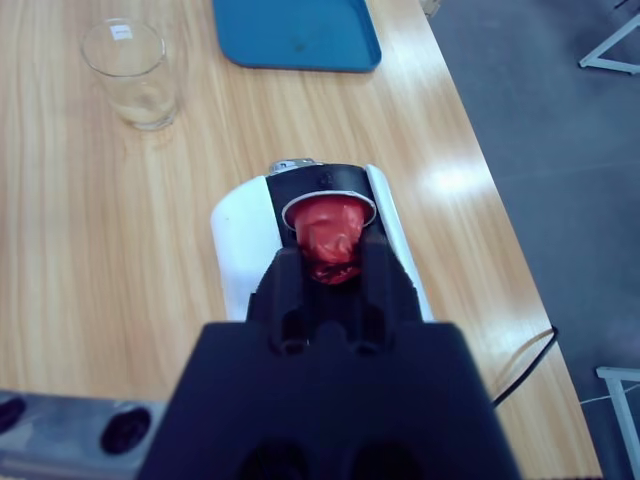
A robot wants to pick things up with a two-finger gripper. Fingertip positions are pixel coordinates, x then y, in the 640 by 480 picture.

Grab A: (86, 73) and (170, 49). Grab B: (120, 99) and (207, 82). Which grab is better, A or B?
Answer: A

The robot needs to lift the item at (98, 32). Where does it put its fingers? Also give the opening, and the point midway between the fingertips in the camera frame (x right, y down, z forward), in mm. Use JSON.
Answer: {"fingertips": [[82, 71], [177, 73]], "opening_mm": 89, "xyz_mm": [-204, -189, 303]}

